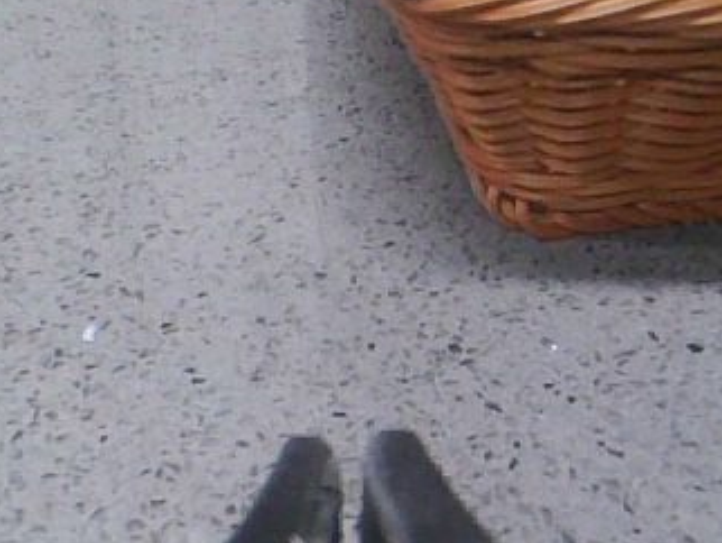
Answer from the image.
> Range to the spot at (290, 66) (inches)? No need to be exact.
About 12 in from the camera.
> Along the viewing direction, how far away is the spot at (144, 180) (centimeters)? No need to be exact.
Approximately 25 cm.
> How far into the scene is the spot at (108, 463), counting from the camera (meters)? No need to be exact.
The spot at (108, 463) sits about 0.18 m away.
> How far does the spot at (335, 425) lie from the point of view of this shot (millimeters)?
The camera is 190 mm from the spot at (335, 425).
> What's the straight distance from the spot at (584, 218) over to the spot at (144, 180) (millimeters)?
That's roughly 99 mm.
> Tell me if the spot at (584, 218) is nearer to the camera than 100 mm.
no
